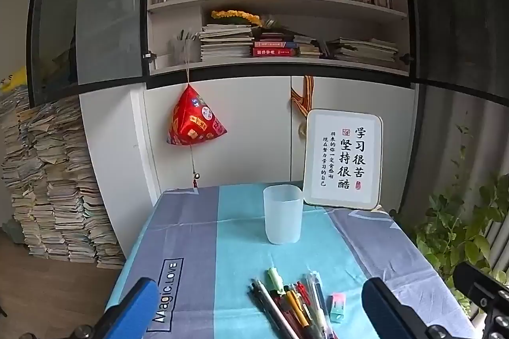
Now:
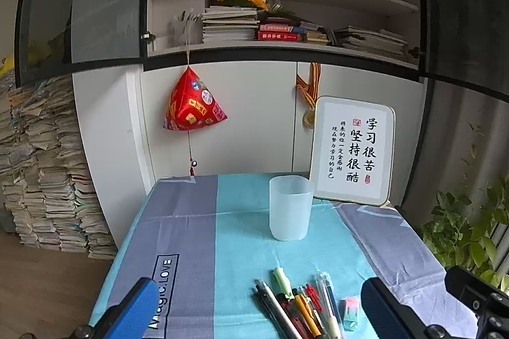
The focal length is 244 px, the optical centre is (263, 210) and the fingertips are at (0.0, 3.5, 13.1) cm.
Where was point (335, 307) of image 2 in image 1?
[323, 301]
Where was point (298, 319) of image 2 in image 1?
[288, 312]
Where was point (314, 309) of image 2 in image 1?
[303, 303]
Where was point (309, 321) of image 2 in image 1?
[299, 314]
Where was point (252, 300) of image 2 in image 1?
[248, 296]
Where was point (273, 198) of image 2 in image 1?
[268, 205]
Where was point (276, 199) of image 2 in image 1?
[270, 207]
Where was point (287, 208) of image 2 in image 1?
[281, 214]
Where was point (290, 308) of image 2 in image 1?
[282, 302]
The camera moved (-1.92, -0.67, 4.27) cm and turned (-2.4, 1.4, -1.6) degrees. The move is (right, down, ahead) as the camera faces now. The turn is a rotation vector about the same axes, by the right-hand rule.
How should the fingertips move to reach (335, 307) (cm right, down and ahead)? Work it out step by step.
In image 1: (323, 301)
Lens distortion: too large to triangulate
Estimated depth ≈ 29.0 cm
Right of the camera ≈ 9.3 cm
Down from the camera ≈ 12.7 cm
Offset = (right, down, depth) - fingertips = (9.3, 12.7, 29.0) - (0.0, 3.5, 13.1) = (9.3, 9.2, 15.9) cm
Between the fingers? no
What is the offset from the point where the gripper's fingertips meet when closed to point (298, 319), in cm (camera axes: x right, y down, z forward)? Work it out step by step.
In image 1: (288, 312)
Lens distortion: small
Without the rotation = (288, 312) rotated by (2.4, -1.4, 1.6) degrees = (279, 301)
Disparity in x = 279 - 298 = -19 px
Pixels from centre = 279 - 263 = 16 px
Depth = (focal length * move right - pixels from centre * move ahead) / disparity = (244 * (-1.92) - 16 * 4.27) / (-19) = (-468.48 - 68.32) / (-19) = -536.8 / (-19) = 28.3 cm
Right of the camera ≈ 4.3 cm
Down from the camera ≈ 13.7 cm
Offset = (right, down, depth) - fingertips = (4.3, 13.7, 28.3) - (0.0, 3.5, 13.1) = (4.3, 10.2, 15.2) cm
Between the fingers? no
